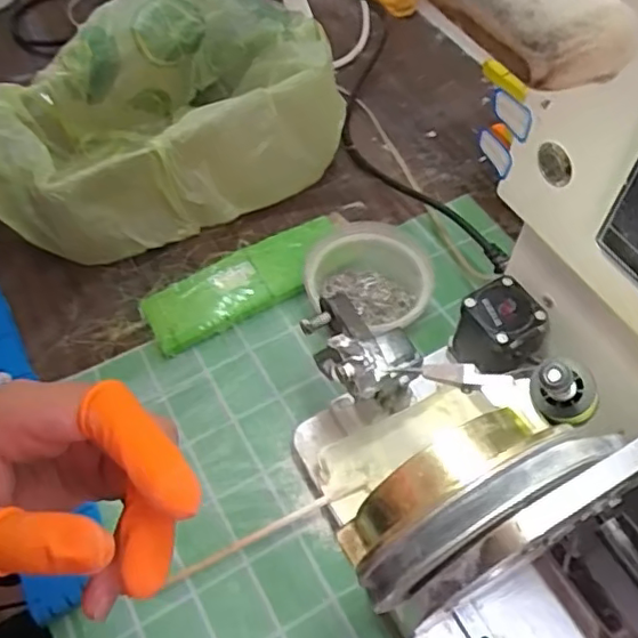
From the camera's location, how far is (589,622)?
40.2 cm

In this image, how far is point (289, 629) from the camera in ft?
1.39

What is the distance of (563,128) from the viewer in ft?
0.97

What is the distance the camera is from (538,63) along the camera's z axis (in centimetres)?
12.7

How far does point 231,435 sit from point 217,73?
34.3 cm

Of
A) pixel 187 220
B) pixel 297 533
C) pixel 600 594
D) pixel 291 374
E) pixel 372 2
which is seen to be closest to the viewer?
pixel 600 594

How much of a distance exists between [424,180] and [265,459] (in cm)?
31.3

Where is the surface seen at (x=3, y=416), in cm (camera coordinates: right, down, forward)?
(-11.9, 3.6, 24.6)

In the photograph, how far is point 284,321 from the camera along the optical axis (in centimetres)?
54.5

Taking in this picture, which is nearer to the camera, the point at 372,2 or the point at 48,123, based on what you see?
the point at 48,123

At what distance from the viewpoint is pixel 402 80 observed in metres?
0.72

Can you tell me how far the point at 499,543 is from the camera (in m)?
0.25

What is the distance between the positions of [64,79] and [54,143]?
5.8cm

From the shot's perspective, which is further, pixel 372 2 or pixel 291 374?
pixel 372 2

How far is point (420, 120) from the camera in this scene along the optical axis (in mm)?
675

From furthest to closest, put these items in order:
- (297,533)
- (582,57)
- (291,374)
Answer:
(291,374)
(297,533)
(582,57)

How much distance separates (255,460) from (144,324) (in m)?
0.15

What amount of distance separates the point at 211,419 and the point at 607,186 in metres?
0.33

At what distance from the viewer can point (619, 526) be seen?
1.108 feet

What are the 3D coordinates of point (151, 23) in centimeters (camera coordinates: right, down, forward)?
(-15.3, -26.9, 58.6)

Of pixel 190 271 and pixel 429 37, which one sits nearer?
pixel 190 271

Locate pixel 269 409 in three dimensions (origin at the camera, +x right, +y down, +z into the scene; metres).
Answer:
(-0.038, 0.070, 0.510)

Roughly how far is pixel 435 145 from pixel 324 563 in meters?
0.42
